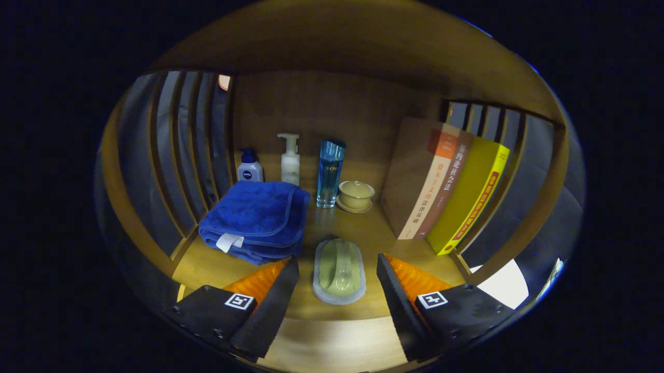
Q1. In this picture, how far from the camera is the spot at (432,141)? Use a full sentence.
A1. Seen from the camera, the spot at (432,141) lies at a depth of 24.4cm.

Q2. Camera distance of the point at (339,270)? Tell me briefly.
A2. Measured from the camera, the point at (339,270) is 19.7cm away.

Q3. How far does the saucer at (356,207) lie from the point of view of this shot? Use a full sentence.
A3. The image puts the saucer at (356,207) at a depth of 39.5cm.

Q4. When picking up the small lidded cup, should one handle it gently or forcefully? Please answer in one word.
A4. Gently

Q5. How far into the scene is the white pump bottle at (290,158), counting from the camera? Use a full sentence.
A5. From the lens, the white pump bottle at (290,158) is about 36.5cm away.

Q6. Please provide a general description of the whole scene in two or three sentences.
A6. A gripper with black and orange jaws reaches into a wooden compartment with slatted sides, seen through a wide-angle lens. Inside are a folded blue cloth, several bottles, a small lidded cup and some thick books. A green item in a pale, translucent dish rests near the front, between the jaws.

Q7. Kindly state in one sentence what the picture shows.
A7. The picture shows a two-jawed gripper in front of a wooden shelf compartment that holds toiletry bottles, a blue cloth, books and other small household items.

